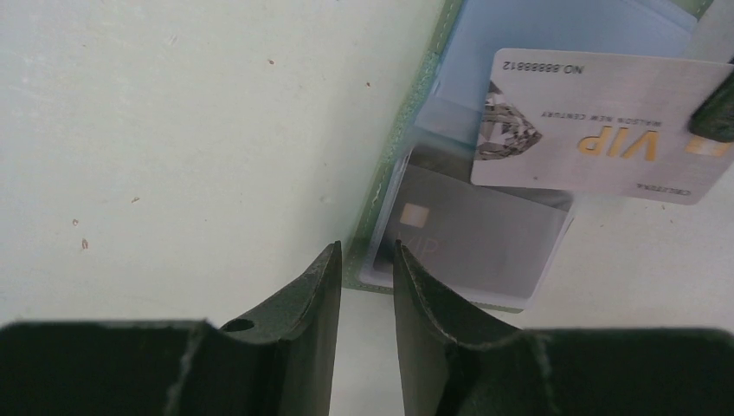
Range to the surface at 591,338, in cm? 3.2 centimetres.
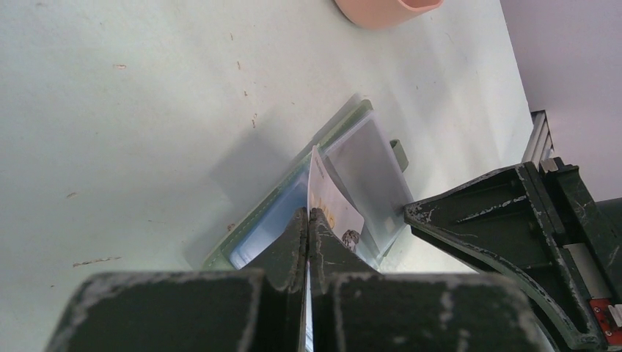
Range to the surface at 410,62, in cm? 28.2 centimetres.
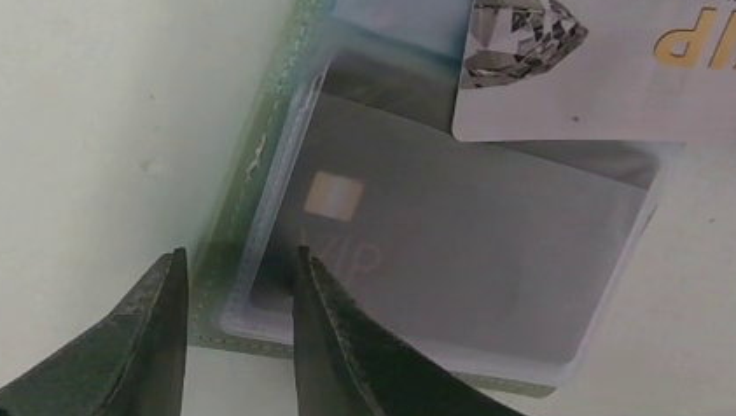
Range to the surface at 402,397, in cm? 8.1 centimetres.
